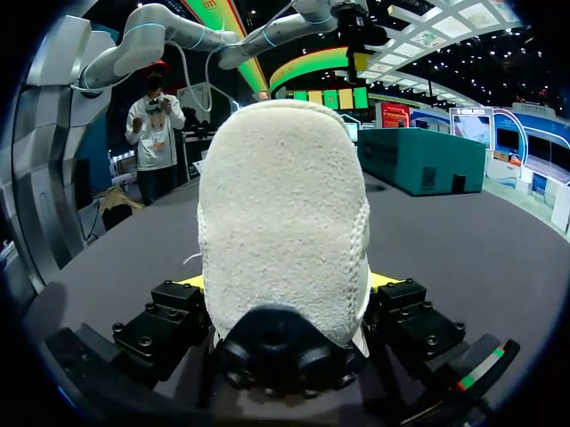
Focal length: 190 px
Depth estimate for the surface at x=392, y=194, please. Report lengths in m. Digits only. 0.351
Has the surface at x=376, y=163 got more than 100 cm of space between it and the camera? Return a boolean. False
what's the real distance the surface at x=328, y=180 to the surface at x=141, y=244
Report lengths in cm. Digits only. 27.8
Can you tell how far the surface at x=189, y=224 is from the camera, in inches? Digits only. 10.6
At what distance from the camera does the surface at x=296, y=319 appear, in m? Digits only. 0.049
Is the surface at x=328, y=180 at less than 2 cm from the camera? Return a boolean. False
